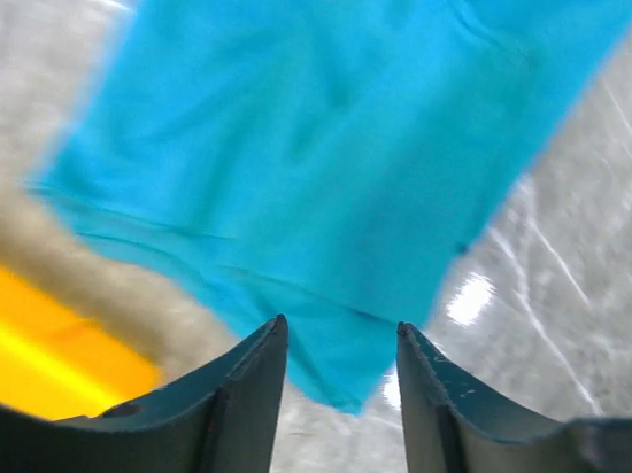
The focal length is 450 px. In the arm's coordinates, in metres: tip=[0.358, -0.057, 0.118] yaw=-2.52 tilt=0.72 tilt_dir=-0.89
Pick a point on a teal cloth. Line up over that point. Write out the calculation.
Teal cloth: at (298, 157)
Where the gripper would land: (360, 279)
Offset right in the image ≈ -0.034 m
Offset up in the image ≈ 0.066 m
Image right, in the arm's axes = (cos(yaw), sin(yaw)) = (cos(-2.52), sin(-2.52)) = (-0.813, -0.582)
Image up, in the arm's axes = (-sin(yaw), cos(yaw)) = (0.582, -0.813)
Move = offset right × image right + offset up × image up = -0.034 × (-0.813, -0.582) + 0.066 × (0.582, -0.813) = (0.066, -0.034) m
Goal = tip + move = (0.358, -0.057) + (0.066, -0.034) = (0.424, -0.091) m
Distance to move = √(0.066² + (-0.034)²) = 0.074 m
Lined up already (within 0.02 m)? 0.074 ≥ 0.02, so no
